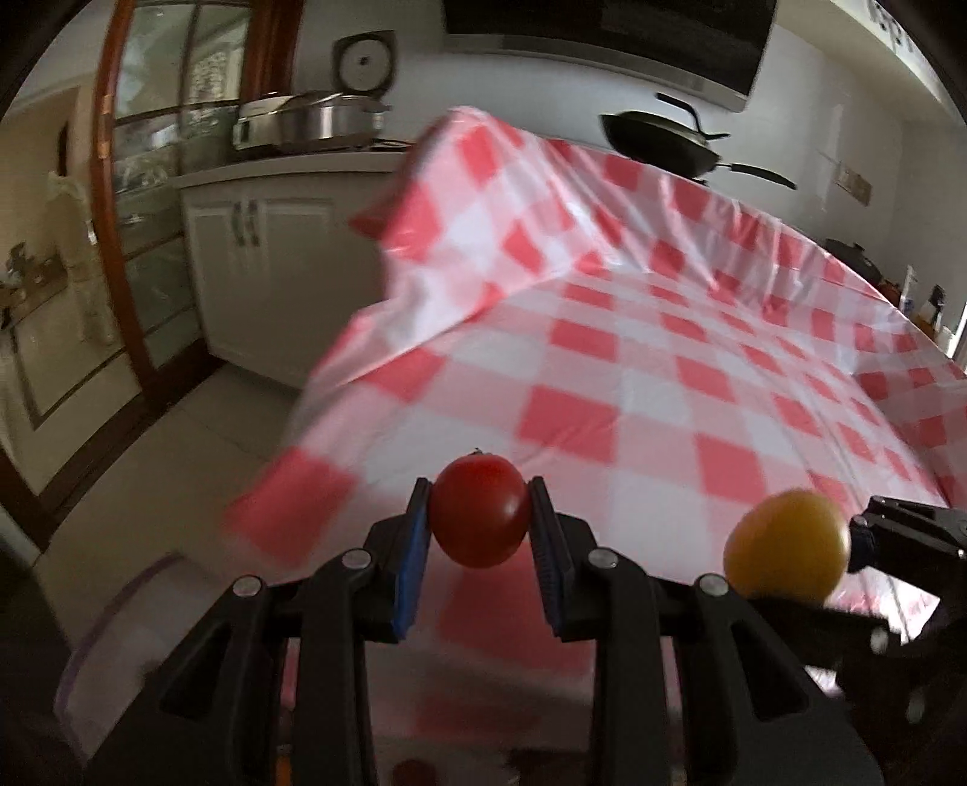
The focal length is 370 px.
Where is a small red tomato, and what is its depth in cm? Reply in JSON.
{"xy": [480, 511], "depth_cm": 10.2}
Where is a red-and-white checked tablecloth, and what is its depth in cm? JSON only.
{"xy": [665, 338], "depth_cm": 32.6}
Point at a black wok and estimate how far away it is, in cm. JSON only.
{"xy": [665, 142], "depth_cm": 57.4}
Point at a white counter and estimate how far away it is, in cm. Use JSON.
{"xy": [272, 169], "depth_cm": 63.0}
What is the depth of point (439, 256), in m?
0.250
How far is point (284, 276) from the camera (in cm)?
81.7
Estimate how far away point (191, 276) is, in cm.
93.8
